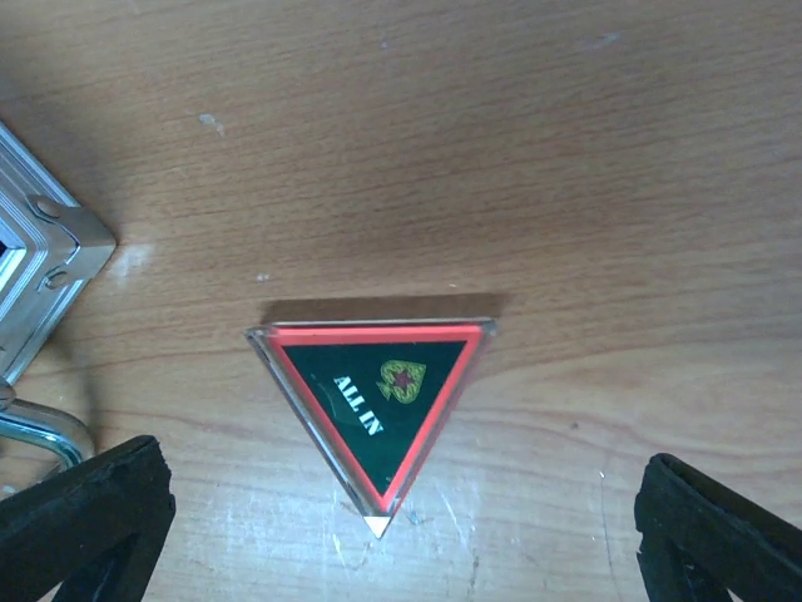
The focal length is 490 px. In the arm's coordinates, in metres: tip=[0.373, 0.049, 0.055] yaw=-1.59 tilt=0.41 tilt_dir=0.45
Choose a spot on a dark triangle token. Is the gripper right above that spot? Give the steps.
Dark triangle token: at (371, 388)
Where the gripper would land: (436, 402)
Offset right in the image ≈ -0.018 m
Offset up in the image ≈ 0.004 m
Image right, in the arm's axes = (cos(yaw), sin(yaw)) = (cos(-1.59), sin(-1.59)) = (-0.019, -1.000)
Image up, in the arm's axes = (-sin(yaw), cos(yaw)) = (1.000, -0.019)
Move = offset right · image right + offset up · image up = -0.018 · (-0.019, -1.000) + 0.004 · (1.000, -0.019) = (0.004, 0.018) m
New position = tip + move = (0.373, 0.049) + (0.004, 0.018) = (0.377, 0.067) m
Length of the move = √(0.004² + 0.018²) = 0.018 m
Lined up (within 0.02 m)? 0.018 < 0.02, so yes
